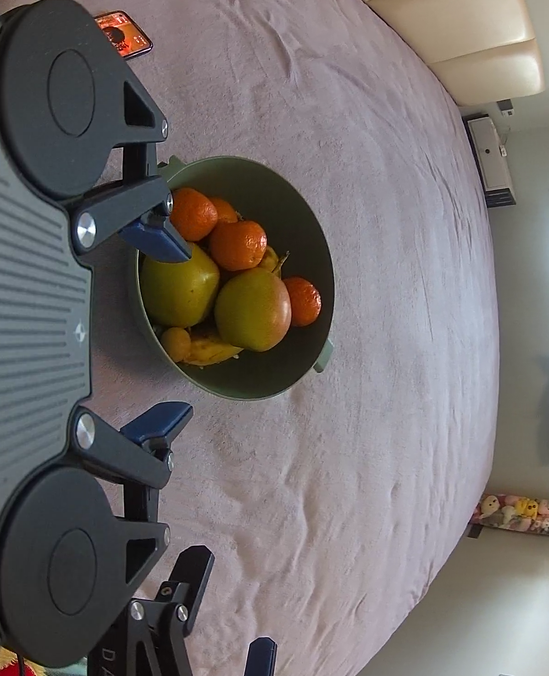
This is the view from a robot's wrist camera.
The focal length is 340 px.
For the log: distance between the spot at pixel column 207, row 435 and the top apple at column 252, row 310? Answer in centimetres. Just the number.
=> 13.6
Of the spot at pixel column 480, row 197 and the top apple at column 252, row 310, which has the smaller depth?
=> top apple at column 252, row 310
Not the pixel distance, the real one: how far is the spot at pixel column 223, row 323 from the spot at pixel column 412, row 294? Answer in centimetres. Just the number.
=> 48.7
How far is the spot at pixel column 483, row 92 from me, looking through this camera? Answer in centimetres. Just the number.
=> 107.0
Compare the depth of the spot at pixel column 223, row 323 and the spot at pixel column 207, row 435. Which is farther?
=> spot at pixel column 207, row 435
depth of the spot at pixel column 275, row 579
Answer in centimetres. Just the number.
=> 37.1
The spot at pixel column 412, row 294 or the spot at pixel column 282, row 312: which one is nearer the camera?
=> spot at pixel column 282, row 312
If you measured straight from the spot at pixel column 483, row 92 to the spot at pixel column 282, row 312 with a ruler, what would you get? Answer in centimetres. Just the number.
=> 169.0
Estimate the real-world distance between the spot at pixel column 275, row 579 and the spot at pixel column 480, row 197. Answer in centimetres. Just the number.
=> 159.7
